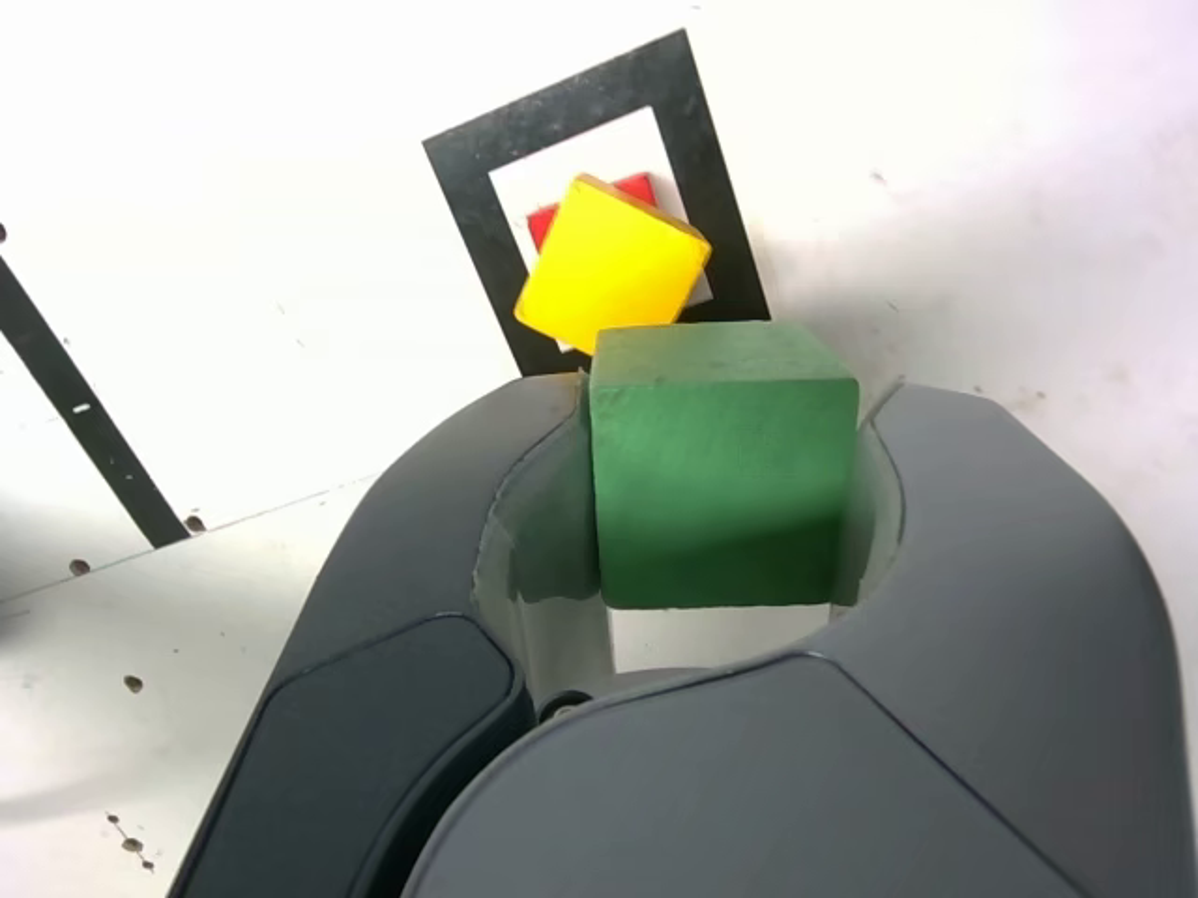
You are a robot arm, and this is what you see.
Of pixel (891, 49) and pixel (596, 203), pixel (891, 49) is lower.
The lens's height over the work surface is 277 millimeters.
